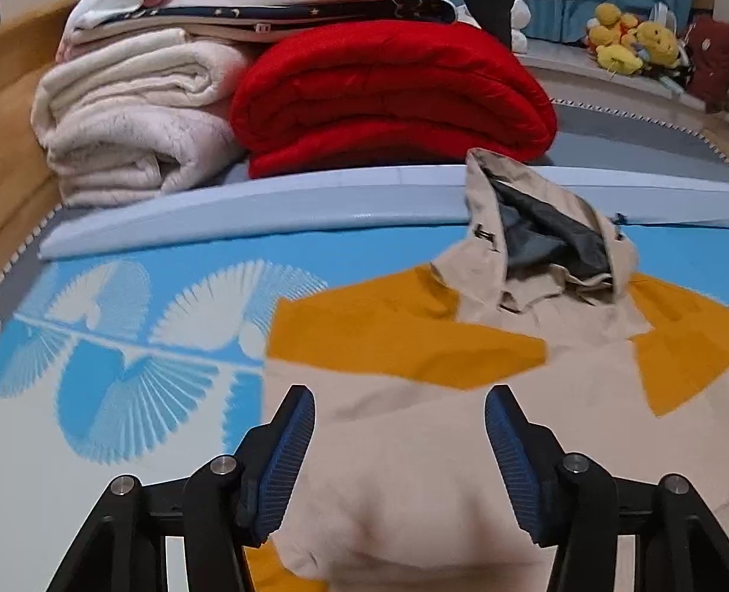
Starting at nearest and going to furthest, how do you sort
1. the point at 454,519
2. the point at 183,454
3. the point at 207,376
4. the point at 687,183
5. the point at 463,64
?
the point at 454,519, the point at 183,454, the point at 207,376, the point at 463,64, the point at 687,183

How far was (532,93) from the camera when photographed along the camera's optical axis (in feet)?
1.54

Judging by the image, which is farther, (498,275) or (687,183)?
(687,183)

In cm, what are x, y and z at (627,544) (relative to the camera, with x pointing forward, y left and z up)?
(17.6, -19.7, -19.5)

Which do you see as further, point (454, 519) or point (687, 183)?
point (687, 183)

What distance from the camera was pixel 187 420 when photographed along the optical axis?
318 millimetres

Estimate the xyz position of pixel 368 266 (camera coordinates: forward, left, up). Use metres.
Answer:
(0.446, -0.004, 0.036)

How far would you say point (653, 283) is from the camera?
1.160ft

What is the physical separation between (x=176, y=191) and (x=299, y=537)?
1.950ft

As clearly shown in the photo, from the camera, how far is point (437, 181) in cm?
53.2

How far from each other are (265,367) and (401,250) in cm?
23.1

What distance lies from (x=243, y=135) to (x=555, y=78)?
2.895 feet

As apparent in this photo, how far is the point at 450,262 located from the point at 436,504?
0.22 metres

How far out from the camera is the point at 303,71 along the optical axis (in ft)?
1.53

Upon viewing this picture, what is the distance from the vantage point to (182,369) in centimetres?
36.1

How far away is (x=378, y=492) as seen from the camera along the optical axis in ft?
0.78

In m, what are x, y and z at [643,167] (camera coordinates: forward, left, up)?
(0.592, -0.606, 0.289)

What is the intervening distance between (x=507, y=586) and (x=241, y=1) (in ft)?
2.81

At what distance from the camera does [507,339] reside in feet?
1.01

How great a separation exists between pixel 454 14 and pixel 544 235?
1.504 ft

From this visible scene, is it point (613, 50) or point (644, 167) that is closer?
point (644, 167)

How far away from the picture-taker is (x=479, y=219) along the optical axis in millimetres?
408

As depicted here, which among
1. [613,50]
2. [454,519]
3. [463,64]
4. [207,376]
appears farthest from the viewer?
[613,50]
